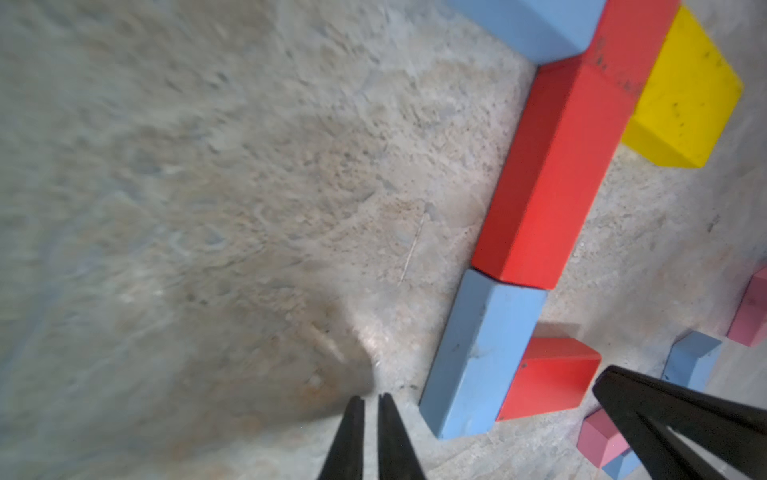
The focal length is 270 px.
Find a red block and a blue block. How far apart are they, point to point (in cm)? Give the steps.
Red block: pixel (587, 89), depth ≈ 7.5 cm
Blue block: pixel (496, 311), depth ≈ 9.2 cm
Offset across the image ≈ 6.5 cm
Depth offset = 9.2 - 7.5 = 1.7 cm
Straight-line distance = √(offset across the image² + depth offset²) = √(6.5² + 1.7²) = 6.7 cm
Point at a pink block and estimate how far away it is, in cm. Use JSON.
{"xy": [603, 444], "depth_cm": 17.6}
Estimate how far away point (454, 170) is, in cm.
8.4
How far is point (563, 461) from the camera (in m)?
0.192
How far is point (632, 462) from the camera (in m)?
0.205
